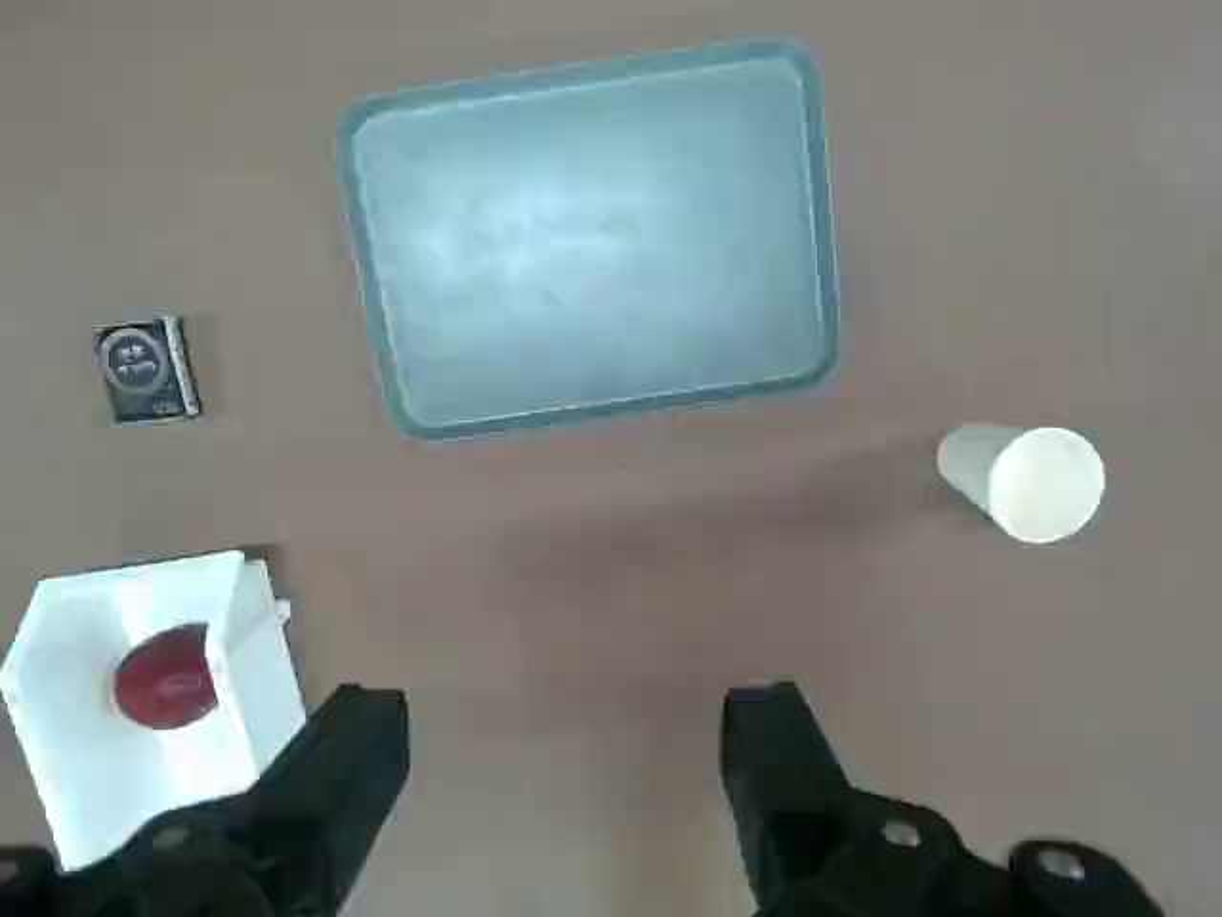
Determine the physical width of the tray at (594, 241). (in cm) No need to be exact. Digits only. 25
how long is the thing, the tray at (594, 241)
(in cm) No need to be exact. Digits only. 36
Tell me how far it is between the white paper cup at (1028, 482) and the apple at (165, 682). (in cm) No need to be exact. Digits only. 63
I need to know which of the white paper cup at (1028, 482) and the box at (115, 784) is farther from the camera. box
